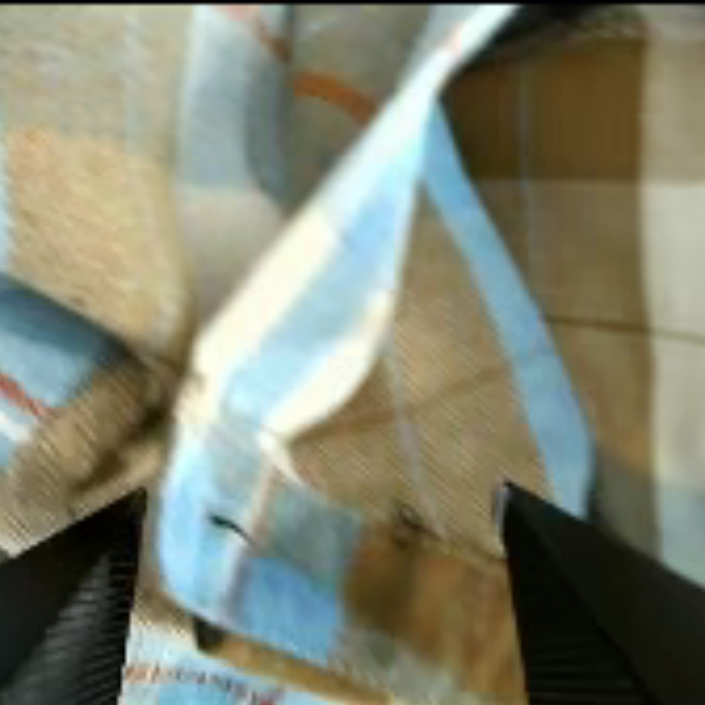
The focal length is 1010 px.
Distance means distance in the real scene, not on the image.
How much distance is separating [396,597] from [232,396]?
2.00 inches

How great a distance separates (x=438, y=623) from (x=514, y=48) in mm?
126

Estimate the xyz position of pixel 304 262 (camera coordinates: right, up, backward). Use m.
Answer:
(-0.008, 0.015, -0.166)

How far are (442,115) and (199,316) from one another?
0.10 meters

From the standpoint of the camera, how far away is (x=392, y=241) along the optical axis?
0.585ft

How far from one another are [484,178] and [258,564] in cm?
10.5

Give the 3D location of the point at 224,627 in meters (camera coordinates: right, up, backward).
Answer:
(-0.022, -0.048, -0.176)

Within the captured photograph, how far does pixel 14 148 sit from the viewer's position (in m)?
0.14

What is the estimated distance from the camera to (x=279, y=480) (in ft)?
0.60

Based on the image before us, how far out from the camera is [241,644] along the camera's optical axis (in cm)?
17.7

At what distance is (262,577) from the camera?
0.587ft

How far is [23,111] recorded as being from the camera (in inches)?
5.67

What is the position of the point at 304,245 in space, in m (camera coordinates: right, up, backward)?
(-0.008, 0.017, -0.165)

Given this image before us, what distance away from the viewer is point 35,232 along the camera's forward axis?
0.15m

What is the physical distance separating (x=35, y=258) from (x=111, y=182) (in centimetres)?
1.6

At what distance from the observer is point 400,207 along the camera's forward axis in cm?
17.7

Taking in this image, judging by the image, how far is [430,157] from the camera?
0.710 ft

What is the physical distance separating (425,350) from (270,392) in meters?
0.04
